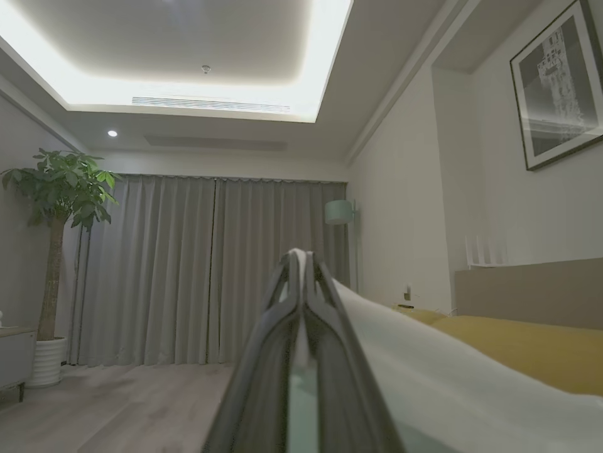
Between the floor seen at (138, 402) and point (558, 374), which is at greater depth?
[a] point (558, 374)
[b] the floor seen at (138, 402)
b
How far is point (442, 288) from where the picture was taken?
[a] 0.85 m
[b] 1.71 m
b
Depth of point (321, 107) from the viewer?
[a] 1.91 m
[b] 2.77 m
b
